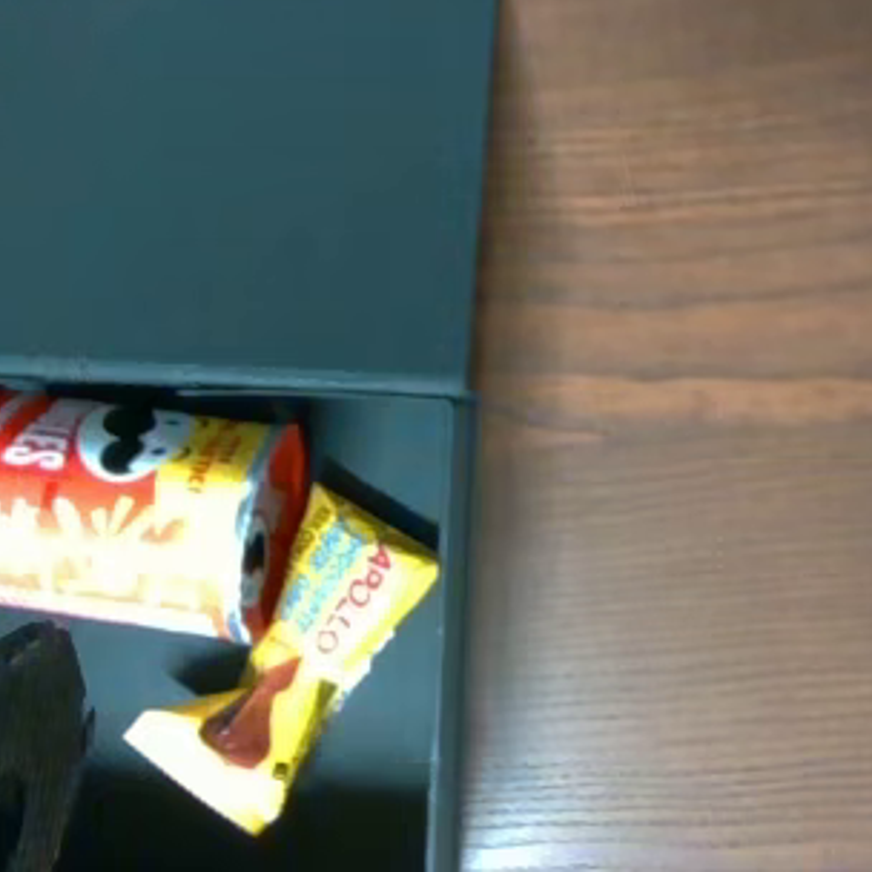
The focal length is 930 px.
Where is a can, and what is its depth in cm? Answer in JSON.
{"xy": [104, 512], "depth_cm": 26.5}
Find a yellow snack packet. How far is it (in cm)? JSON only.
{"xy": [230, 741], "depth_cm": 30.1}
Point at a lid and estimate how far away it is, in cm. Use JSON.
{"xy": [156, 199], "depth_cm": 28.4}
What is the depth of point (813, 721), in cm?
33.1
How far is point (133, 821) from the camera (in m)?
0.328
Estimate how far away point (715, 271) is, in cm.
33.8
